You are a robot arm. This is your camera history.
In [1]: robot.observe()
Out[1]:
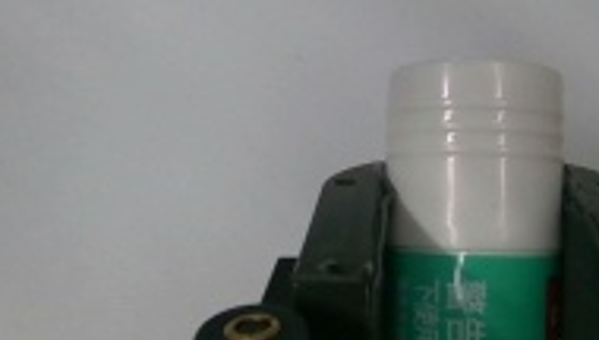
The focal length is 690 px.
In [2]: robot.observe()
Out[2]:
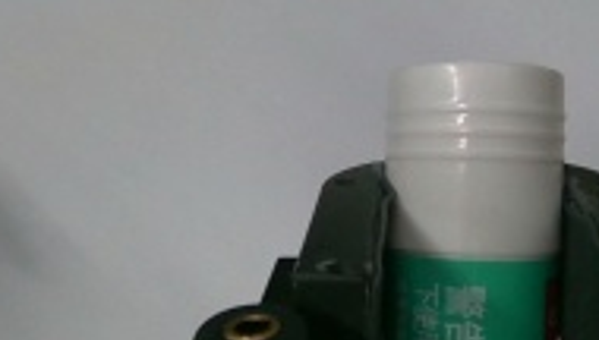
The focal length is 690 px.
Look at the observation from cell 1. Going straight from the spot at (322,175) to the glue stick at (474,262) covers 92 millimeters.
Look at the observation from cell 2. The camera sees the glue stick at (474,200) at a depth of 77 millimeters.
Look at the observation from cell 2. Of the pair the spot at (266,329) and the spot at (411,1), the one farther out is the spot at (411,1).
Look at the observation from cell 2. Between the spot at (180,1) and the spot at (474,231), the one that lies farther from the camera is the spot at (180,1).
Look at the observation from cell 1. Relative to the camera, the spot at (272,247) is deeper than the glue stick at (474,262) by 88 millimeters.
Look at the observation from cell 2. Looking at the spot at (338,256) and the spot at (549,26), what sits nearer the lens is the spot at (338,256).
